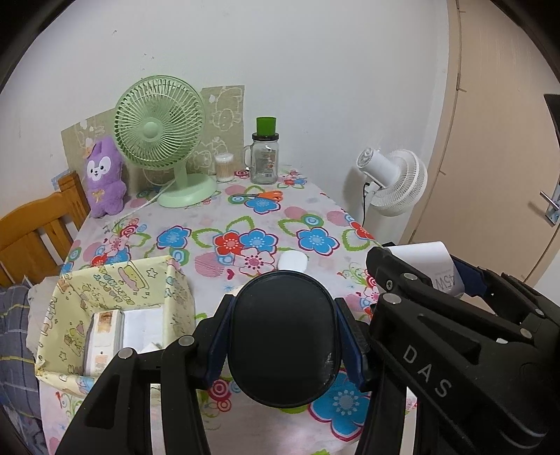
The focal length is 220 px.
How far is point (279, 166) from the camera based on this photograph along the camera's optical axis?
70.1cm

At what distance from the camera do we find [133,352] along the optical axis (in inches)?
2.40

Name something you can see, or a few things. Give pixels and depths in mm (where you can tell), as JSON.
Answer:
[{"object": "white floor fan", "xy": [396, 182], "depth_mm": 703}, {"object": "wooden chair", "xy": [39, 231]}, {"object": "green cap", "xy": [266, 126], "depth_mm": 491}, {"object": "cotton-swab tub", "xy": [224, 167], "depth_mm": 575}, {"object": "yellow patterned box", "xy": [112, 305], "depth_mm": 231}, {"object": "black oval case", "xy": [284, 338], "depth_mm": 97}]

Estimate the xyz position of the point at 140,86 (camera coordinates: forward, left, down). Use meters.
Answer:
(0.262, 0.273, -0.306)

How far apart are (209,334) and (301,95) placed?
2.403 ft

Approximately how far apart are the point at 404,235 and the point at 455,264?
1391mm

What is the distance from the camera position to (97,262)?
0.329 meters

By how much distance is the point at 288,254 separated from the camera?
0.355 m

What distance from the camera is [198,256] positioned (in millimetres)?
365

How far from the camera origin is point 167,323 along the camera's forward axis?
165mm

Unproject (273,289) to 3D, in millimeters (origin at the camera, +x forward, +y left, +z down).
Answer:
(114, 4, 24)

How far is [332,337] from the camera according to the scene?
0.315 ft

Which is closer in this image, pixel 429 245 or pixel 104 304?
pixel 429 245

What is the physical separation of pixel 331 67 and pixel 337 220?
55.2cm

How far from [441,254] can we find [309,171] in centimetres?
73.1

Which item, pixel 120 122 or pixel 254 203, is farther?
pixel 254 203

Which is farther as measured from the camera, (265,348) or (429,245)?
(429,245)

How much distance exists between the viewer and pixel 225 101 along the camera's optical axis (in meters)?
0.516
